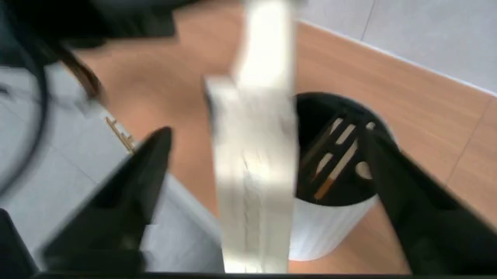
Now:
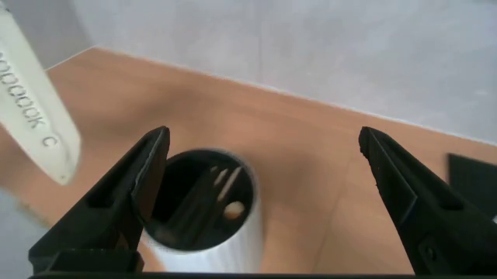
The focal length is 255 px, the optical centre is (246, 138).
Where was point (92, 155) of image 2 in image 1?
[179, 84]
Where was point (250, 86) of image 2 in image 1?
[351, 41]
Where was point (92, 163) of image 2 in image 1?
[179, 92]
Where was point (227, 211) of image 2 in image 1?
[355, 167]
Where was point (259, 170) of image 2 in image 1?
hidden
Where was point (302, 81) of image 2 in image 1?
[423, 43]
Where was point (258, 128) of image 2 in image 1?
[355, 89]
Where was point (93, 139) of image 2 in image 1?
[180, 69]
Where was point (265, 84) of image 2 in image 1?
[371, 41]
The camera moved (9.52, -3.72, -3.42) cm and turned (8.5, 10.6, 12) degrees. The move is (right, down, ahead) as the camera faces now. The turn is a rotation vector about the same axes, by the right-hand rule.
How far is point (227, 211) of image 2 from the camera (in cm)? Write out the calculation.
Match in image 1: (355, 167)
Lens distortion: small
Without the rotation = (355, 167) rotated by (-8.5, -10.6, -12) degrees = (312, 185)
Parallax in x = 312 - 227 = 85 px
Pixels from centre = 312 - 246 = 66 px
Depth = (focal length * move right - pixels from centre * move ahead) / parallax = (255 * 9.52 - 66 * (-3.42)) / 85 = (2427.6 - (-225.72)) / 85 = 2653.32 / 85 = 31.2 cm
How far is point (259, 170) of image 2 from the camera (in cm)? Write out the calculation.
Match in image 1: hidden, so can't triangulate
Depth by eye: about 60.5 cm
